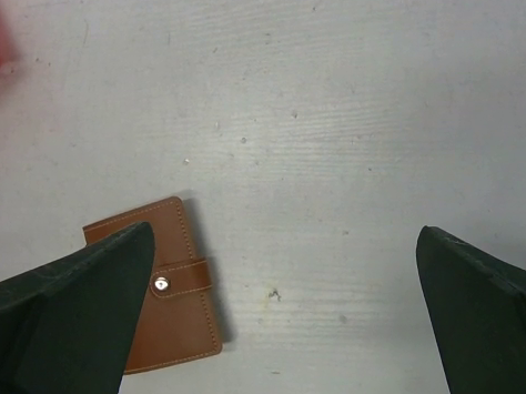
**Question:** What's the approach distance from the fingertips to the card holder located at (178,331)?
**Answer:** 2.2 cm.

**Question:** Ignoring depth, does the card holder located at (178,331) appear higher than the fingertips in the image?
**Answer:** No.

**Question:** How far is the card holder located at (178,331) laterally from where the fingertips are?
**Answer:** Left by 6.9 cm.

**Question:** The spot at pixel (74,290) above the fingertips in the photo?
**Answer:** No.

